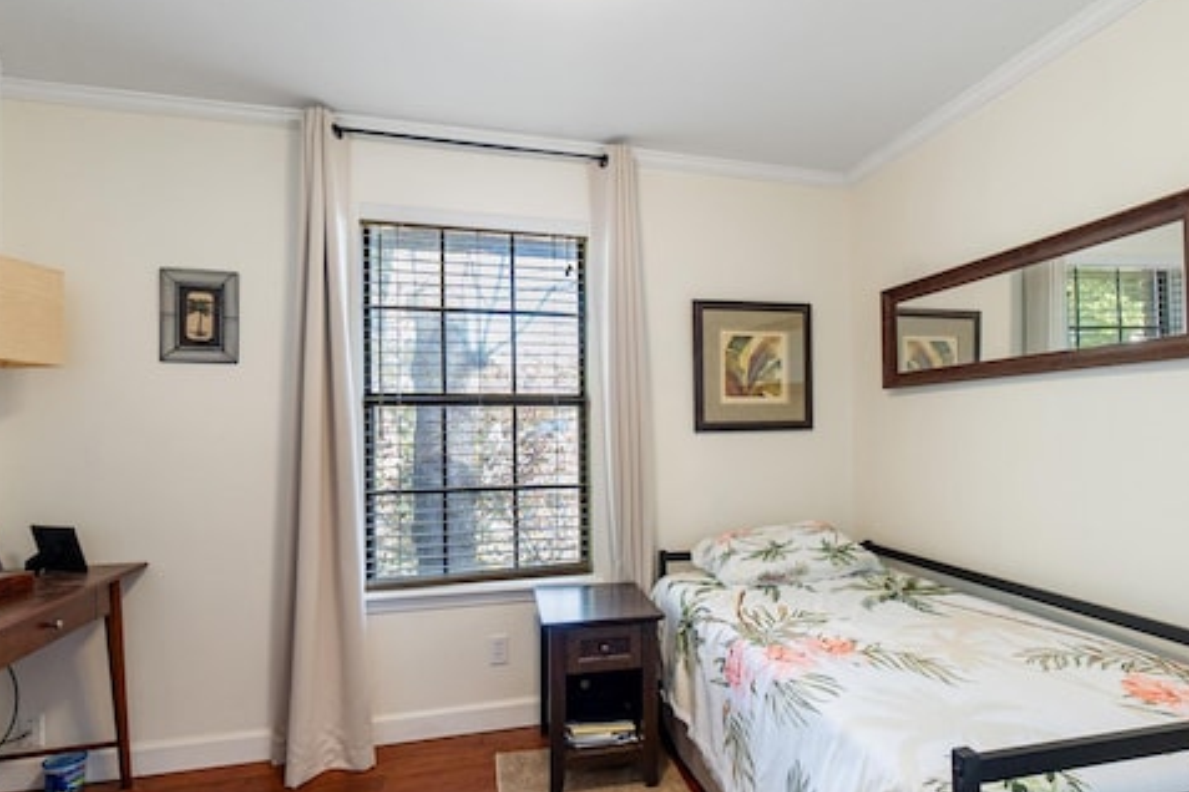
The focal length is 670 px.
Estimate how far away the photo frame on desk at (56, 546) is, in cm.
236.3
